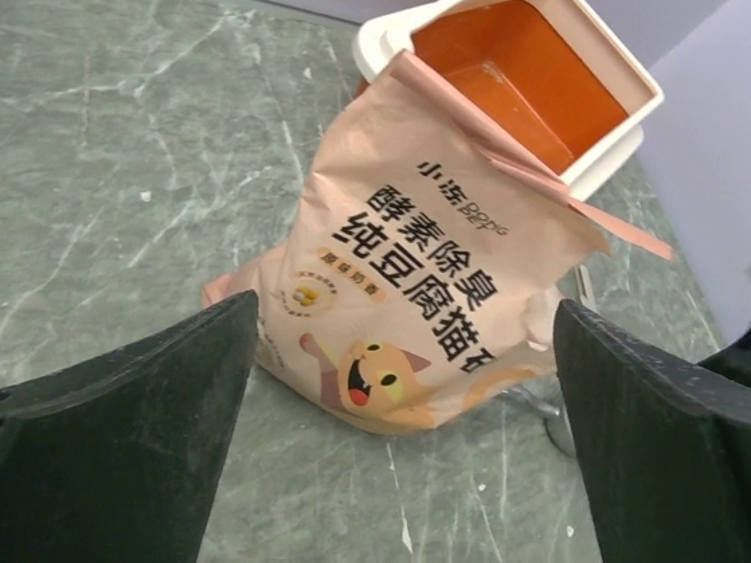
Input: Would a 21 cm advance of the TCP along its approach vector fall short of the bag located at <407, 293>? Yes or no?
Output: No
